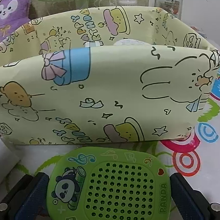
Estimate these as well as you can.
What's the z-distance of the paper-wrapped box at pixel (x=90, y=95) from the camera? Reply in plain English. Depth: 10 centimeters.
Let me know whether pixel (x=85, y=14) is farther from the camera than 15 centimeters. Yes.
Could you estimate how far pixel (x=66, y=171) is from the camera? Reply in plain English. It's about 11 centimeters away.
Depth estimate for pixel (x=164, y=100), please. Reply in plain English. 10 centimeters.
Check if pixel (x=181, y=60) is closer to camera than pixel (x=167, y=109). Yes.
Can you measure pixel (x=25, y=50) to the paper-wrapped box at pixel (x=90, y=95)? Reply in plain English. It comes to 15 centimeters.
